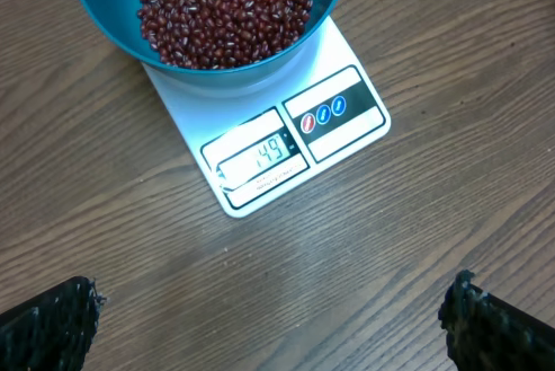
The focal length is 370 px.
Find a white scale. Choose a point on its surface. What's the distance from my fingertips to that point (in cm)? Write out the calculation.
Where the fingertips would meet: at (272, 298), depth ≈ 9.5 cm
White scale: at (268, 132), depth ≈ 28.7 cm
Forward = object depth − fingertip depth = 28.7 − 9.5 = 19.2 cm
Right of the fingertips ≈ -0.5 cm
Down from the fingertips ≈ -6.2 cm
Total distance = √(forward² + right² + down²) = √(19.2² + (-0.5)² + (-6.2)²) = 20.2 cm
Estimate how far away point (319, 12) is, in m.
0.257
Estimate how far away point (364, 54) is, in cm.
32.3
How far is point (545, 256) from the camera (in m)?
0.298
